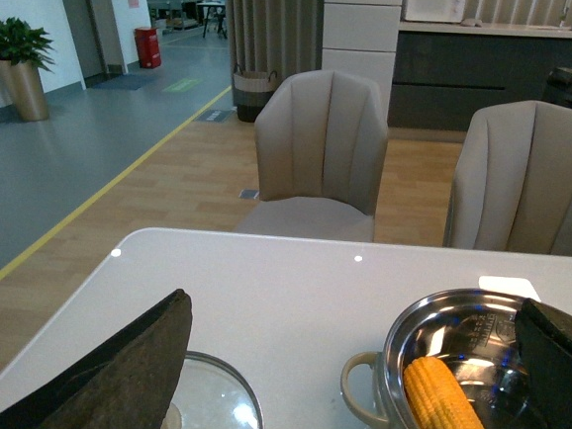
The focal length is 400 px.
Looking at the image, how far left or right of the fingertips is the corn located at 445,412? 10.4 centimetres to the right
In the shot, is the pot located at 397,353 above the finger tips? no
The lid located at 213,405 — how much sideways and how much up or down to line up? 12.6 centimetres to the left, 33.8 centimetres down
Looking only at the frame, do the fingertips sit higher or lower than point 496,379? higher
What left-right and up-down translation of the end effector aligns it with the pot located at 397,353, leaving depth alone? 6.9 centimetres to the right, 22.3 centimetres down
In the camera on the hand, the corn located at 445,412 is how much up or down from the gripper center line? 24.1 centimetres down
